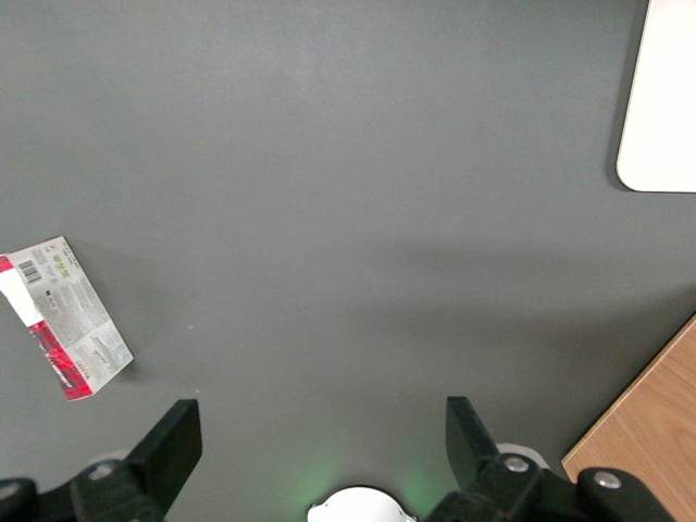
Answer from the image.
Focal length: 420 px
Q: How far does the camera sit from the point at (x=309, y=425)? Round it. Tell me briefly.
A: Somewhere near 67 cm.
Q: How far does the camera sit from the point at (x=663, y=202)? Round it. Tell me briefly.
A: Somewhere near 52 cm.
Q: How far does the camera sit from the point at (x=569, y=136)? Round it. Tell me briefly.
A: Somewhere near 51 cm.
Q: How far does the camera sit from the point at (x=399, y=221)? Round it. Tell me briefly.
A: Somewhere near 56 cm.
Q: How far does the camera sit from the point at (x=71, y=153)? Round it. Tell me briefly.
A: Somewhere near 57 cm.
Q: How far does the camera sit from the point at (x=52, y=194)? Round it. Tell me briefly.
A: Somewhere near 59 cm.
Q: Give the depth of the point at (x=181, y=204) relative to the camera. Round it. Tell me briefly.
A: Roughly 58 cm.
